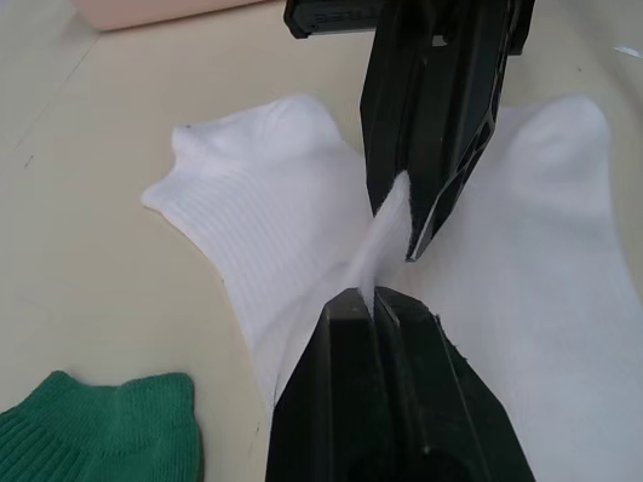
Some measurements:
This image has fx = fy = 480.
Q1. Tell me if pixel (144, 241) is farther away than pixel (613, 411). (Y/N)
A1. Y.

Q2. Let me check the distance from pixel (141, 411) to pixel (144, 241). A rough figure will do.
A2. ~0.09 m.

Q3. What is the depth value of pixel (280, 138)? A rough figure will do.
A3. ~0.25 m.

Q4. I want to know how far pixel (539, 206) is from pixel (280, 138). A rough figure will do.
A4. ~0.13 m.

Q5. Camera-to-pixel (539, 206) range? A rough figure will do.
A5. ~0.17 m.

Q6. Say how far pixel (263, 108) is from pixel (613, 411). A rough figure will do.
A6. ~0.22 m.

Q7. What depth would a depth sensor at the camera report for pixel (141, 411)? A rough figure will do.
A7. ~0.16 m.

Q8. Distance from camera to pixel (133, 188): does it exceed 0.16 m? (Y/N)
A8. Y.

